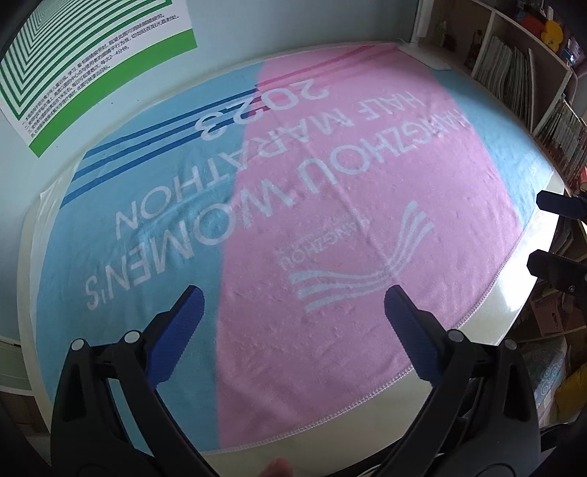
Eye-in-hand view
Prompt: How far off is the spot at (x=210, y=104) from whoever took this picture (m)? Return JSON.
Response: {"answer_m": 0.330}

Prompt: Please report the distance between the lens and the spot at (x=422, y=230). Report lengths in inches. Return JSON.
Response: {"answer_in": 8.5}

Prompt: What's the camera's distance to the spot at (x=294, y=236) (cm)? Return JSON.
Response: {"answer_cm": 21.9}

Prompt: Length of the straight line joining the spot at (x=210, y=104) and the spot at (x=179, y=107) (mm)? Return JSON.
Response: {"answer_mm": 70}

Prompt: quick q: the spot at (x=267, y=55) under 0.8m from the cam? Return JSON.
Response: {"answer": true}

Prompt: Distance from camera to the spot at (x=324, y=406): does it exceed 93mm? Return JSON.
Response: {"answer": true}

